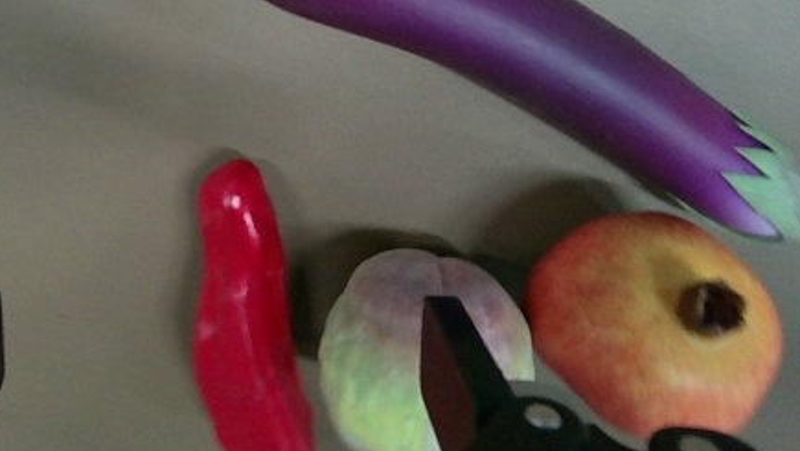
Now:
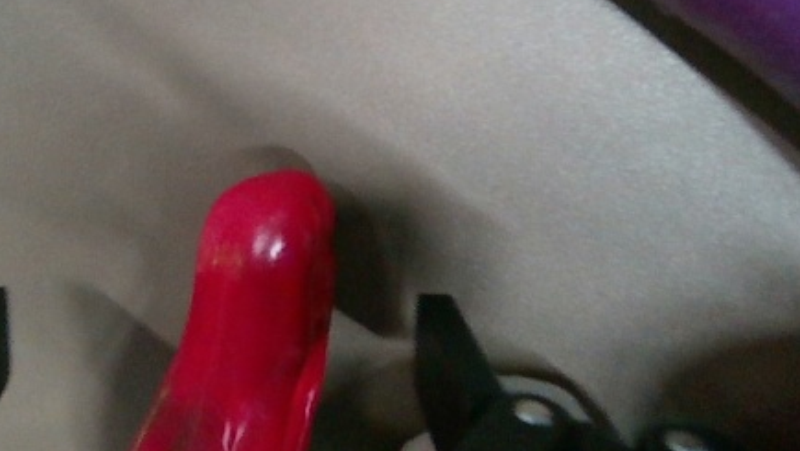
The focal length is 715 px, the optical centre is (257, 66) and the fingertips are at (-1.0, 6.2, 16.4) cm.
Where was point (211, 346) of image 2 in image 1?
[219, 262]
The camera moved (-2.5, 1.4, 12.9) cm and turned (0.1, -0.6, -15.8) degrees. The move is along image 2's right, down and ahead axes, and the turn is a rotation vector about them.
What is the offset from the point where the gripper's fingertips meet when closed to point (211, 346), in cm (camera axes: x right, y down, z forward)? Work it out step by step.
Same point in image 1: (219, 262)
Lens distortion: small
Corrected for the turn = (219, 262) rotated by (-0.1, 0.6, 15.8) degrees = (174, 246)
Shift in y = 246 - 346 = -100 px
Pixels from centre = 246 - 66 = 180 px
Depth = (focal length * move down - pixels from centre * move ahead) / shift = (715 * 1.4 - 180 * 12.9) / (-100) = (1001 - 2322) / (-100) = -1321 / (-100) = 13.2 cm
Right of the camera = (x - centre x) * depth / focal length = (211 - 257) * 13.2 / 715 = -0.8 cm
Down from the camera = (y - centre y) * depth / focal length = (346 - 66) * 13.2 / 715 = 5.2 cm
Offset = (right, down, depth) - fingertips = (-0.8, 5.2, 13.2) - (-1.0, 6.2, 16.4) = (0.2, -1.0, -3.2) cm
Would closing now pinch that exact spot? maybe
